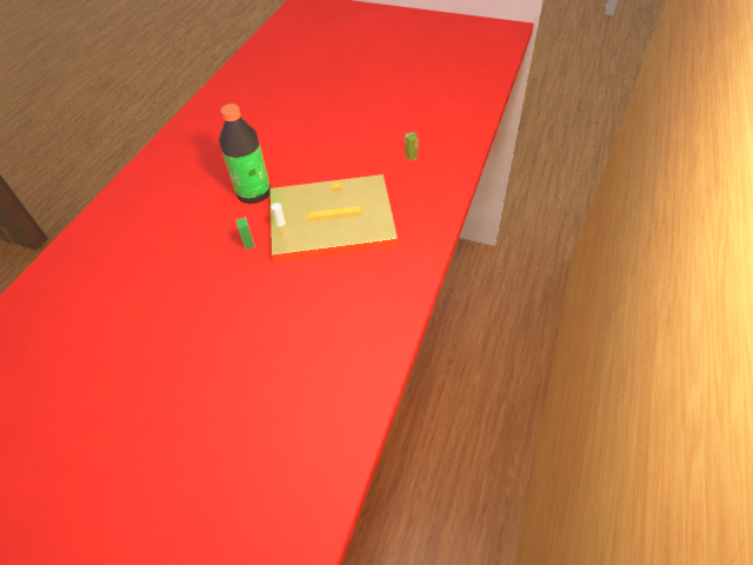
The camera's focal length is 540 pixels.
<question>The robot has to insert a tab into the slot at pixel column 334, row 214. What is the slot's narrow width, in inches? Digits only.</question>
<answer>1.0</answer>
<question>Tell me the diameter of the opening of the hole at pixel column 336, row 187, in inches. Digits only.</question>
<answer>0.9</answer>
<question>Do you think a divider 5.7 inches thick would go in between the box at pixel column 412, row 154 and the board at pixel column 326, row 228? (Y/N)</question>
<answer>N</answer>
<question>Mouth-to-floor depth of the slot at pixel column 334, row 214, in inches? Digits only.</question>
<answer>0.5</answer>
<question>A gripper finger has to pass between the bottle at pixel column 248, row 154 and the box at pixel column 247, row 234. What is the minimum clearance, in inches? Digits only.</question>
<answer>3.6</answer>
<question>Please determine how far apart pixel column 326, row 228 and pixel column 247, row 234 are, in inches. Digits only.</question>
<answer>5.2</answer>
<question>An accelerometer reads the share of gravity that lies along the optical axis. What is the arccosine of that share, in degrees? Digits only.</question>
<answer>39</answer>
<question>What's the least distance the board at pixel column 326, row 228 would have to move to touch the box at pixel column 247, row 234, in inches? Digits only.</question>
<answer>1.2</answer>
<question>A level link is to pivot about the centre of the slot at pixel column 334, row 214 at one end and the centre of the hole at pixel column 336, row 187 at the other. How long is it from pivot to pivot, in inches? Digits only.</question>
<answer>2.7</answer>
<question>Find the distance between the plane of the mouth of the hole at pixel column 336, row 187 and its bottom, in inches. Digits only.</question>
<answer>0.4</answer>
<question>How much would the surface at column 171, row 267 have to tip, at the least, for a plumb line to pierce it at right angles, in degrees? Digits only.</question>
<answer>0</answer>
